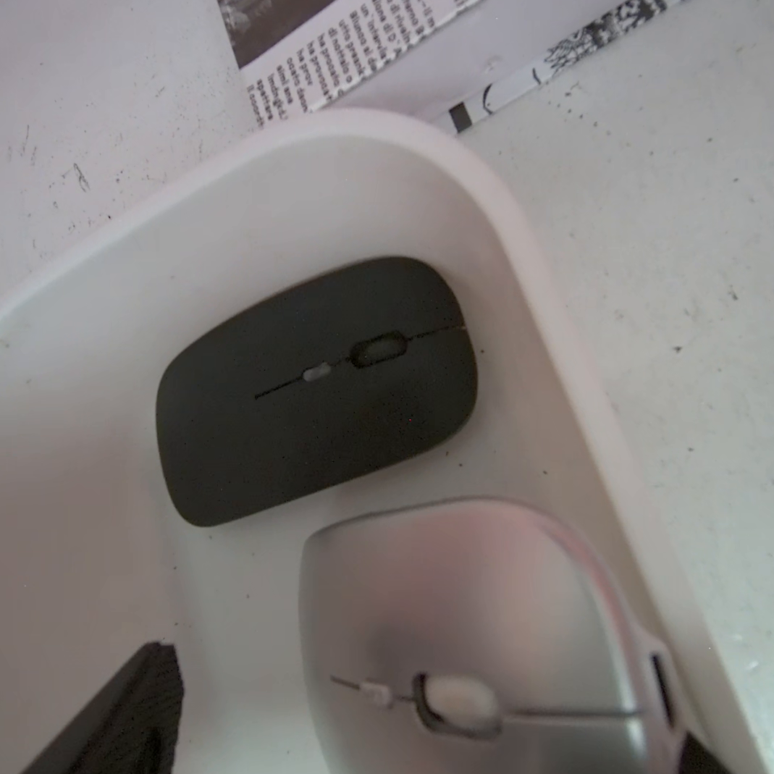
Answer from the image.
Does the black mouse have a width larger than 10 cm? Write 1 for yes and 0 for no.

0

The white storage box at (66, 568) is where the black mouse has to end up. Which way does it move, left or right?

left

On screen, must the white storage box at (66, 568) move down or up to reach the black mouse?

up

